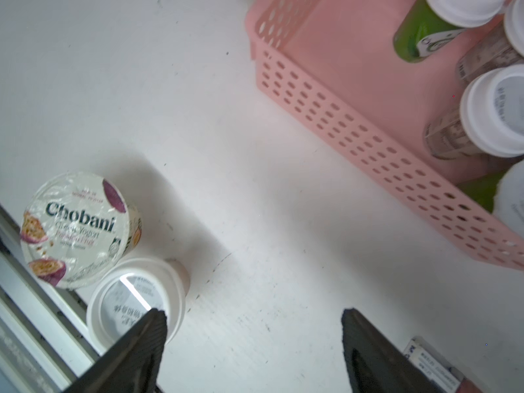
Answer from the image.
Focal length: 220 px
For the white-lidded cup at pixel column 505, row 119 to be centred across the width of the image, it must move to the left.
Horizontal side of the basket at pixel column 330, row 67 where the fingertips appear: left
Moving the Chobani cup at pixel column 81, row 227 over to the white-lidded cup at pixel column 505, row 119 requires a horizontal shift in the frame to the right.
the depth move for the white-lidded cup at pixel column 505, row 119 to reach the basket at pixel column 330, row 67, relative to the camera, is farther
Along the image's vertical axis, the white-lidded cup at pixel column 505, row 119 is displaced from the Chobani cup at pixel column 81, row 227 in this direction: up.
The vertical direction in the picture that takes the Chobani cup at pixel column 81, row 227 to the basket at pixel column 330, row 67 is up.
